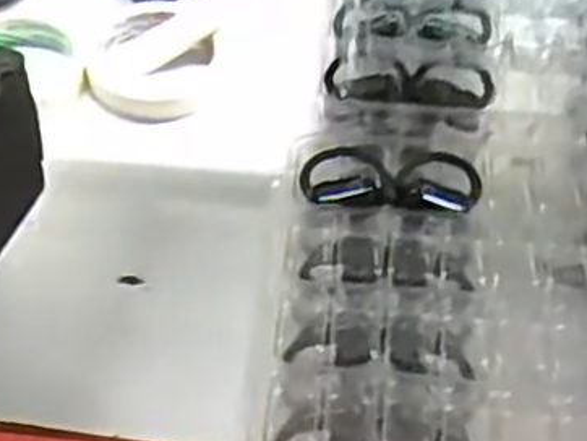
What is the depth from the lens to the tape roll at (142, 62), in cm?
65.2
